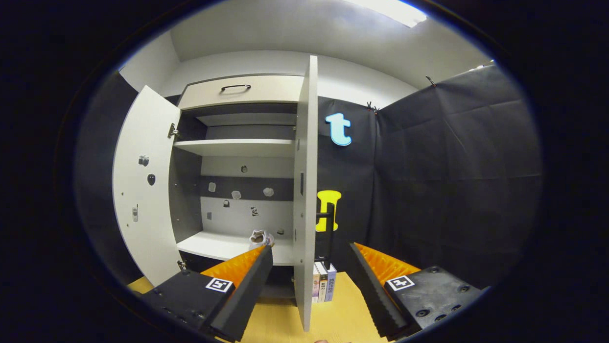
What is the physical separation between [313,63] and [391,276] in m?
0.371

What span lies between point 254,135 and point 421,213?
1.022 m

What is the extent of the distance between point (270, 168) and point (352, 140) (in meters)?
0.710

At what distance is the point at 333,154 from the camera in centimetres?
110.2

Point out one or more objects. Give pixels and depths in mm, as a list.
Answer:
- shelf (229,246): 519 mm
- cabinet (239,158): 745 mm
- shoe (261,237): 555 mm

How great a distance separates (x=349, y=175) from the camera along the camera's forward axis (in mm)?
1104

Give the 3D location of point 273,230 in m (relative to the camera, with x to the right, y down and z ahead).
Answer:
(-0.155, 0.329, 0.716)

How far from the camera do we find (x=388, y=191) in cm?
98.9

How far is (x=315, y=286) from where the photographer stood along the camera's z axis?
18.80 inches

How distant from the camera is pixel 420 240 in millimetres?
621

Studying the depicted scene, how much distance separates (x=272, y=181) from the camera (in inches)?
29.62

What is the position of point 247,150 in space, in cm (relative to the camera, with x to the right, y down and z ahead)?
(-22.3, -9.6, 58.6)

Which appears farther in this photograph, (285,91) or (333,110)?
(333,110)

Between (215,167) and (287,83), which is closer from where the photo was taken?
(287,83)

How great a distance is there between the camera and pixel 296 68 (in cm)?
148.2

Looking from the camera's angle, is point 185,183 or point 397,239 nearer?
point 185,183

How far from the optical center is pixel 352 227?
1056 mm

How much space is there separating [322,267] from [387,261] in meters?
0.597
